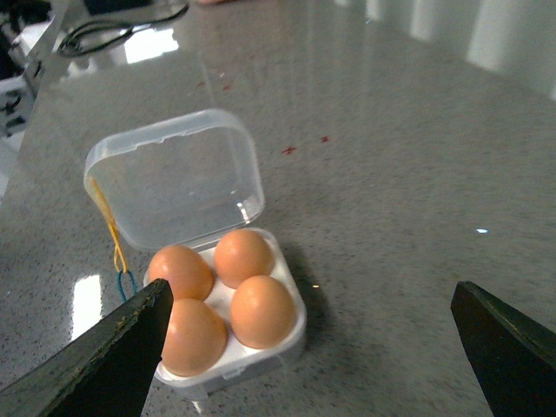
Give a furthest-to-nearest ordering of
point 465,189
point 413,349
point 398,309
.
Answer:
point 465,189 > point 398,309 > point 413,349

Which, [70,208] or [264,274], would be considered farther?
[70,208]

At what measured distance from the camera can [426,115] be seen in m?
0.427

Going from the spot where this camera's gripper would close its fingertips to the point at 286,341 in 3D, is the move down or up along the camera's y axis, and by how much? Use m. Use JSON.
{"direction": "down", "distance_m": 0.055}

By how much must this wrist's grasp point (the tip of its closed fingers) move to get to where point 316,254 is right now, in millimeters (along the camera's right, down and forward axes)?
(24, 13, 192)

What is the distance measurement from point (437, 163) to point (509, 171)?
0.066 metres

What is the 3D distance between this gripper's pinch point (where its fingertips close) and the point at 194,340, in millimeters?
118

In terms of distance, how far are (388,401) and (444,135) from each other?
30.0cm

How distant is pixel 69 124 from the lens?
0.530 metres

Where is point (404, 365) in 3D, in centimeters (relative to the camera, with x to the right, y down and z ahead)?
(8.0, 9.7, 21.9)

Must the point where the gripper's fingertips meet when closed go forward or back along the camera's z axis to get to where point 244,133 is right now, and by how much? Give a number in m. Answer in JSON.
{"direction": "forward", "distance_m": 0.104}

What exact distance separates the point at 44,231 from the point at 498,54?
62.1cm

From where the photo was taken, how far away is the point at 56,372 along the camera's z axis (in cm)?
6.3

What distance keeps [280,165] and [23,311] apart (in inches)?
10.83

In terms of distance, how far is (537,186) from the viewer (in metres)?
0.316

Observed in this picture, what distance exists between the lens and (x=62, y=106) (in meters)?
0.589

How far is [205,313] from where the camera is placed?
0.668 ft

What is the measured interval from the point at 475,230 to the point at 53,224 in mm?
410

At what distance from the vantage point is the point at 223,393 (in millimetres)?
221

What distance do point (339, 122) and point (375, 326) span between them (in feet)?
0.911

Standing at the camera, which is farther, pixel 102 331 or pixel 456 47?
pixel 456 47

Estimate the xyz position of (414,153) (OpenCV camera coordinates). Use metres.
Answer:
(0.148, -0.065, 0.375)

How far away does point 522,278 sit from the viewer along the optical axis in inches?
9.89

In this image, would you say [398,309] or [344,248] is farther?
[344,248]

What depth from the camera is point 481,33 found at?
19.64 inches

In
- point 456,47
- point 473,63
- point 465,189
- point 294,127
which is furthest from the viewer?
point 456,47

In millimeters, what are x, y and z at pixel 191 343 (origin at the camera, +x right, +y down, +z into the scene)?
(-48, 73, 191)
